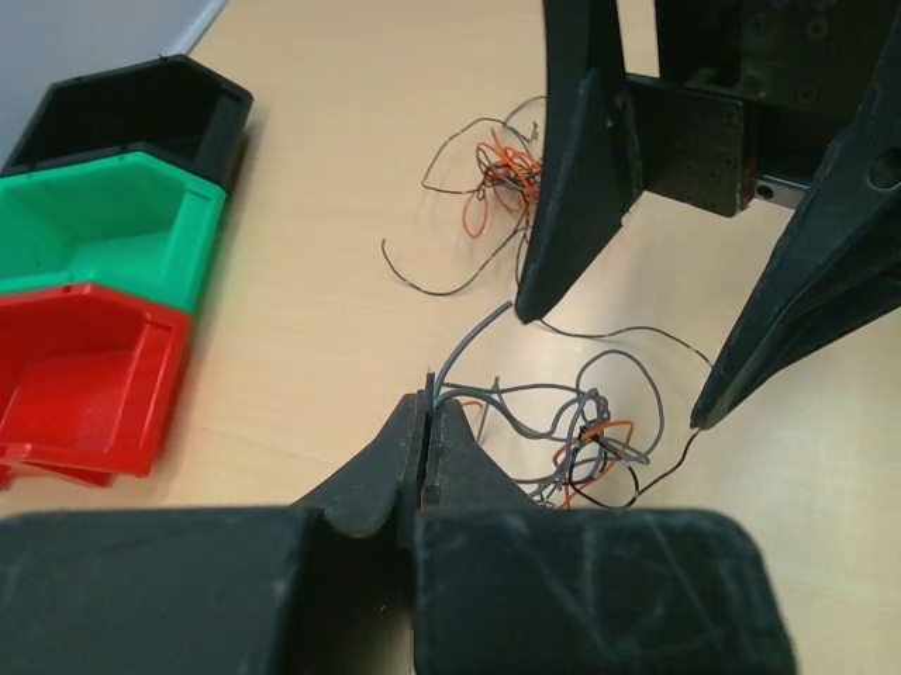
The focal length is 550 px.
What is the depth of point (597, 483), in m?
0.309
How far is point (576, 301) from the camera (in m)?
0.365
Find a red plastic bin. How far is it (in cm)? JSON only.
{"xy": [92, 355], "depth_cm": 43.7}
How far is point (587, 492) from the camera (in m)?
0.308
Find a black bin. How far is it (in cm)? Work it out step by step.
Location: (166, 108)
Opposite edges: (37, 112), (244, 123)
Size in the image = √((244 - 37)² + (123 - 112)²) = 207 px
True size ≈ 18.2 cm
Distance = focal length × true size / size in the image = 550 × 18.2 / 207 = 48.4 cm
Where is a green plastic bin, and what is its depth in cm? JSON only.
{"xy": [127, 224], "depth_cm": 48.2}
